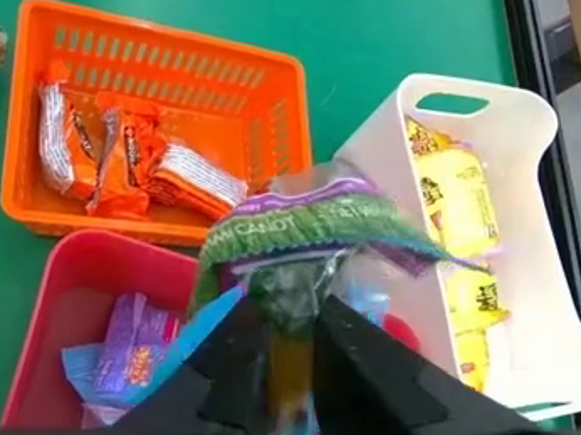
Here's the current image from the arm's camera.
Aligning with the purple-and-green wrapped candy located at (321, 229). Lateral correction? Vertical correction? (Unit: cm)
0.7 cm to the right, 2.0 cm up
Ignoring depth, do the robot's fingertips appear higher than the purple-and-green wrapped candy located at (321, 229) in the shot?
No
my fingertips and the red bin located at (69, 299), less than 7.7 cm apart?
No
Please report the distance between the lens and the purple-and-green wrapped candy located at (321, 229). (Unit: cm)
Around 10.5 cm
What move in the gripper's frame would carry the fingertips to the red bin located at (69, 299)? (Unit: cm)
9.3 cm to the left, 7.2 cm down, 15.1 cm forward
